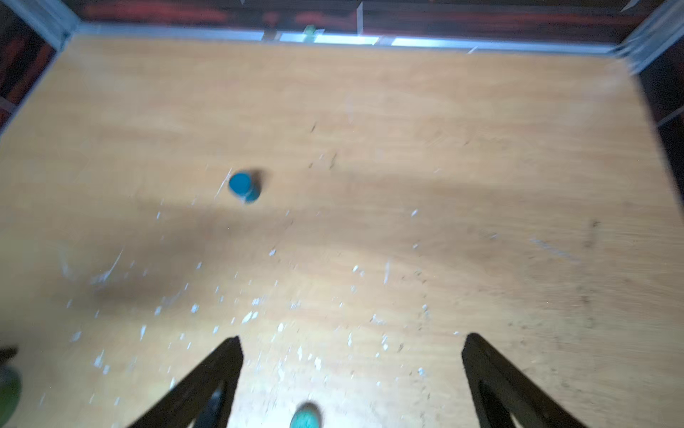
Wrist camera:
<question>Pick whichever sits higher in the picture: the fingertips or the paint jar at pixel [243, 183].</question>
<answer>the paint jar at pixel [243, 183]</answer>
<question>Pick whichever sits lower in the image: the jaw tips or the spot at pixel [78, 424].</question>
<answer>the spot at pixel [78, 424]</answer>
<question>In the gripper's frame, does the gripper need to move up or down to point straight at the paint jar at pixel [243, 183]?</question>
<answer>down</answer>
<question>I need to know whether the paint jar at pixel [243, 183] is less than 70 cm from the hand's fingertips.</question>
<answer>yes</answer>
